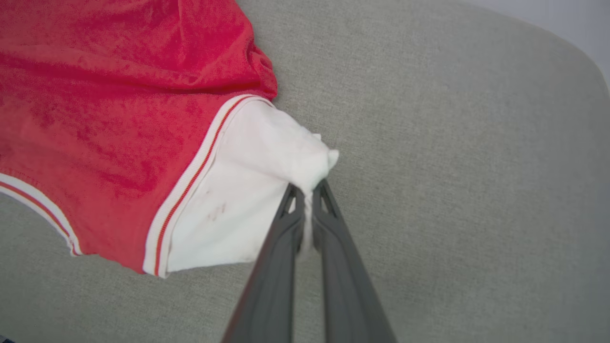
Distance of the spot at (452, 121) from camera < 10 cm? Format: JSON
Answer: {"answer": false}
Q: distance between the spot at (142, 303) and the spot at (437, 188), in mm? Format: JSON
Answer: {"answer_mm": 263}
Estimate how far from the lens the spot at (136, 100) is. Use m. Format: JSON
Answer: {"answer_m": 0.193}
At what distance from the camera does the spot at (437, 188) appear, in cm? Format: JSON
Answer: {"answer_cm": 20.4}
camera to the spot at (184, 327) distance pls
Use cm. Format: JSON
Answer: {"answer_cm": 17.6}
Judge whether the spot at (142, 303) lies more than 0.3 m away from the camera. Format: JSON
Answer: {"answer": false}
